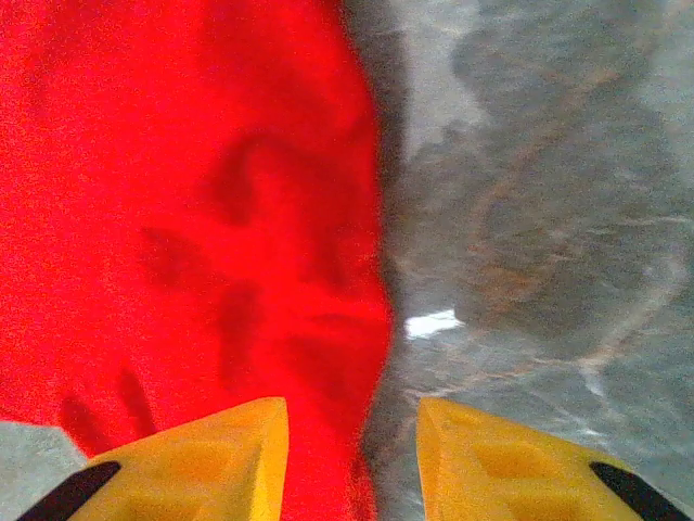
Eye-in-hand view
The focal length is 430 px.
> From the surface at (x=49, y=276), how far is the surface at (x=647, y=83)?
(A) 33.2 centimetres (B) 18.7 centimetres
(B)
> how far away is the surface at (x=246, y=505) from the camera in this shot
(A) 6.0 centimetres (B) 4.2 centimetres
(A)
> How far away does the surface at (x=49, y=276) sit from the point where this was shot?
(A) 31.2 centimetres (B) 15.6 centimetres
(B)
> Please identify which of the surface at (x=219, y=117) and the surface at (x=647, y=83) is nearest the camera.
(A) the surface at (x=219, y=117) (B) the surface at (x=647, y=83)
(B)
